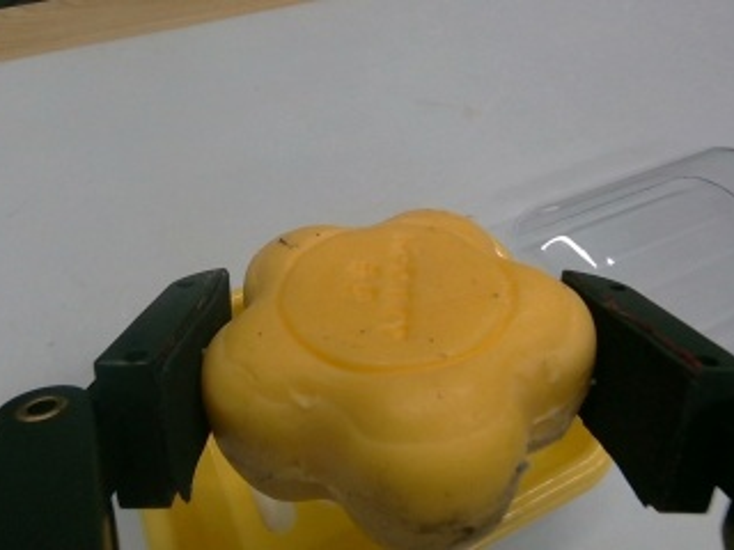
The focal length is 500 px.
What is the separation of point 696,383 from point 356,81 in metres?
0.236

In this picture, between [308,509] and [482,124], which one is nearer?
[308,509]

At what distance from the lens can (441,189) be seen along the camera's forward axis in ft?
0.752

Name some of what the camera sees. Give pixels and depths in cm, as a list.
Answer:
- yellow dish (547,482): 13.0 cm
- yellow flower-shaped soap (397,379): 6.6 cm

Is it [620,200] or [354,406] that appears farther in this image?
[620,200]

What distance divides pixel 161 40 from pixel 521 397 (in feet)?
0.936

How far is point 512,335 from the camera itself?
7.2 cm

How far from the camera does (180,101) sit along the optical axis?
0.245 metres

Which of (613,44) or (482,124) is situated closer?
(482,124)

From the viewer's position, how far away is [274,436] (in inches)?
2.71

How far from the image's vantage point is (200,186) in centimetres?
21.7

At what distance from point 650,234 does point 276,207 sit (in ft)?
0.544

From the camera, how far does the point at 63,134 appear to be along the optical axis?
0.745 ft

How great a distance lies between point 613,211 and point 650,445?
181 millimetres

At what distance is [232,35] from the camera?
0.279 m

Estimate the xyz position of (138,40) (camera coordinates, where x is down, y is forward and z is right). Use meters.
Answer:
(-0.132, 0.270, -0.128)

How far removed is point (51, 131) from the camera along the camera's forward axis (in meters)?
0.227

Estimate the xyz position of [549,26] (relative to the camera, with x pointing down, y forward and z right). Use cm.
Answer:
(-15.3, 30.9, 11.2)
